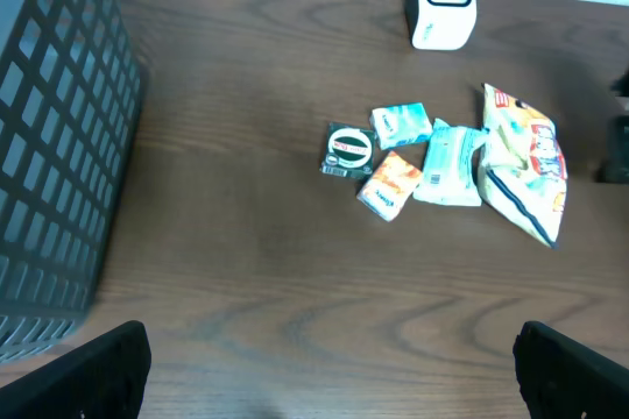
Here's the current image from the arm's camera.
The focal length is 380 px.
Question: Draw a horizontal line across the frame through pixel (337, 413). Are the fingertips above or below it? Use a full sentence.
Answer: In the frame, the fingertips are above pixel (337, 413).

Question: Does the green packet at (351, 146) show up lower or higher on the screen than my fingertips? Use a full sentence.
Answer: The green packet at (351, 146) is higher in the image.

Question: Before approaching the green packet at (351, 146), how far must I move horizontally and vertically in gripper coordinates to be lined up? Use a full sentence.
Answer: The in-plane displacement from the gripper axis to the green packet at (351, 146) amounts to 27 millimetres right and 66 millimetres down.

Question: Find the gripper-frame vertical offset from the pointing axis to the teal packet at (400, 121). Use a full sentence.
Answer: The up/down offset of the teal packet at (400, 121) from the tool axis, in the gripper frame, is 42 millimetres down.

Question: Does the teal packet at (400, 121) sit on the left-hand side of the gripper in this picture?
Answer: nope

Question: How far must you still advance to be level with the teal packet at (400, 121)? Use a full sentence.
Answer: Along the gripper's pointing direction, the teal packet at (400, 121) lies ahead of the fingertips by 426 millimetres.

